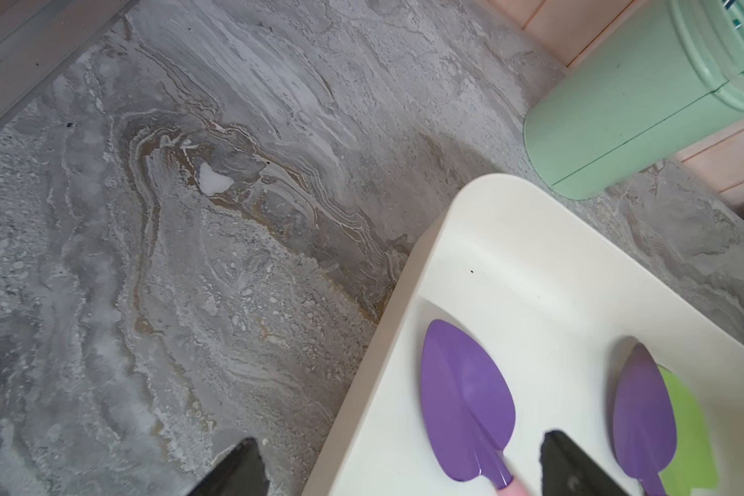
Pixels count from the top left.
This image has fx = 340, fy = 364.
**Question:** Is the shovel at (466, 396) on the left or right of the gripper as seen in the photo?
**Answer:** right

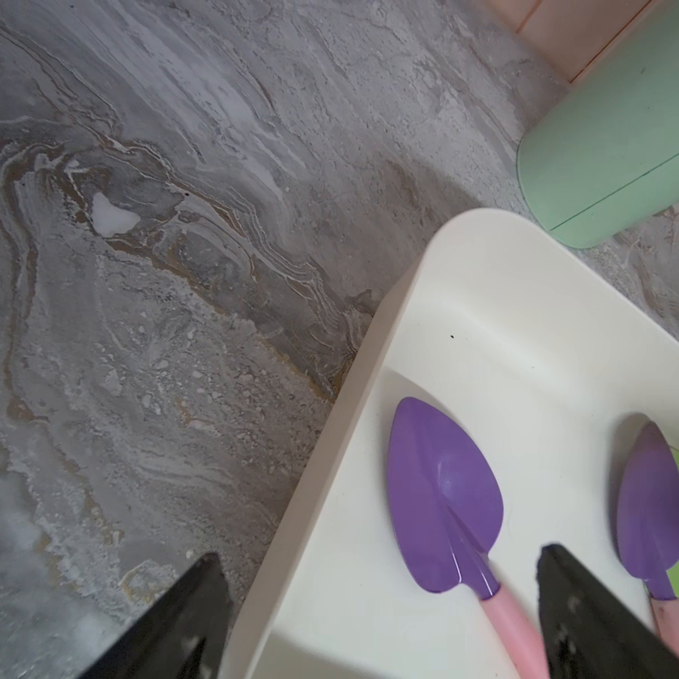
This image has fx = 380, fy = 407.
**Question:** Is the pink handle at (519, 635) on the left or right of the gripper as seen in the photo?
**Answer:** right

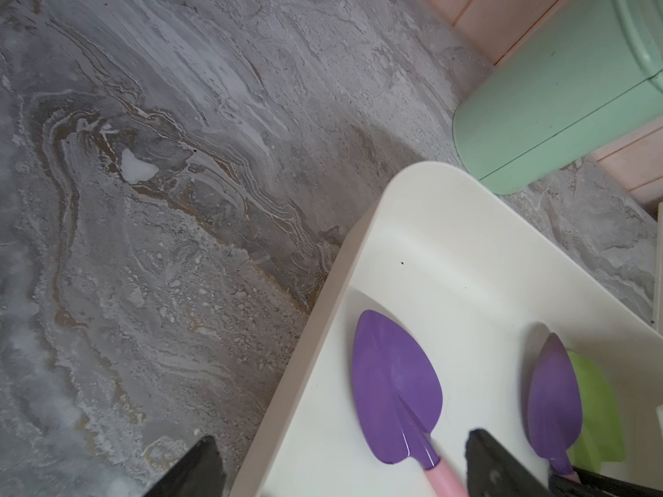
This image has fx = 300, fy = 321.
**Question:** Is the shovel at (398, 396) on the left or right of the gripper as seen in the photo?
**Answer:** right

